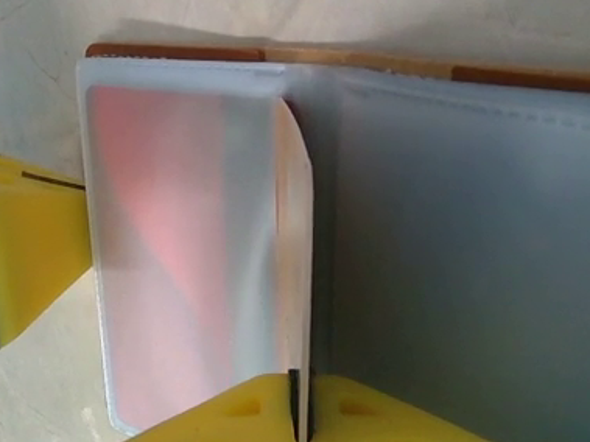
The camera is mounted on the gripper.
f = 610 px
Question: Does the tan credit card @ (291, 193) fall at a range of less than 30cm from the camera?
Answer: Yes.

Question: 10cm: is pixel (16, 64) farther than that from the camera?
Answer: Yes.

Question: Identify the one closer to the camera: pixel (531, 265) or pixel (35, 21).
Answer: Pixel (531, 265).

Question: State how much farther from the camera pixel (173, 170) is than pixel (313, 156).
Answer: 2.1cm.

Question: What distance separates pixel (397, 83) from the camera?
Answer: 9.5cm.

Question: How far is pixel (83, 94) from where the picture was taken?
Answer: 14.0cm.

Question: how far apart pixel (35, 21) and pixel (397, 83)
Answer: 11.6cm.

